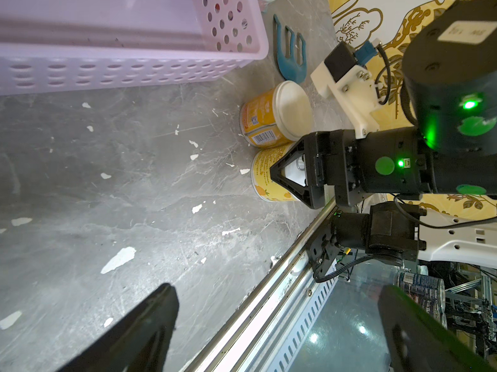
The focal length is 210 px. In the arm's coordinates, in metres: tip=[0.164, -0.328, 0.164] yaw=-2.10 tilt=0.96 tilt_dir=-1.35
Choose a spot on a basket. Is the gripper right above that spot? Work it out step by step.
Basket: pixel (89, 34)
Going straight down, the gripper lands at: (155, 247)
Error right in the image ≈ -0.062 m
Error up in the image ≈ 0.172 m
Image right, in the arm's axes = (cos(yaw), sin(yaw)) = (cos(-2.10), sin(-2.10)) = (-0.505, -0.863)
Image up, in the arm's axes = (-sin(yaw), cos(yaw)) = (0.863, -0.505)
Move = error right × image right + error up × image up = -0.062 × (-0.505, -0.863) + 0.172 × (0.863, -0.505) = (0.180, -0.033) m
Target = tip + move = (0.164, -0.328) + (0.180, -0.033) = (0.344, -0.361) m
Length of the move = √(0.180² + (-0.033)²) = 0.183 m
Lined up (within 0.02 m)? 0.183 ≥ 0.02, so no
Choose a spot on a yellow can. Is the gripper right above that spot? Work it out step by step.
Yellow can: pixel (276, 116)
Going straight down, the gripper lands at: (155, 247)
Error right in the image ≈ 0.095 m
Error up in the image ≈ 0.130 m
Image right, in the arm's axes = (cos(yaw), sin(yaw)) = (cos(-2.10), sin(-2.10)) = (-0.505, -0.863)
Image up, in the arm's axes = (-sin(yaw), cos(yaw)) = (0.863, -0.505)
Move = error right × image right + error up × image up = 0.095 × (-0.505, -0.863) + 0.130 × (0.863, -0.505) = (0.064, -0.148) m
Target = tip + move = (0.164, -0.328) + (0.064, -0.148) = (0.228, -0.476) m
Length of the move = √(0.064² + (-0.148)²) = 0.161 m
Lined up (within 0.02 m)? 0.161 ≥ 0.02, so no
